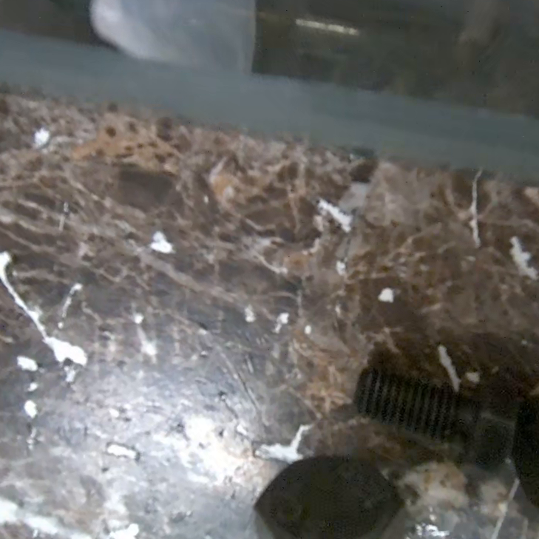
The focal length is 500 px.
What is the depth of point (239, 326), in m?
0.114
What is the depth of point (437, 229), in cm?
10.8
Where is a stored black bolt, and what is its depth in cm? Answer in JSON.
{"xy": [405, 403], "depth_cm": 10.3}
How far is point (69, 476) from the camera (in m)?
0.124
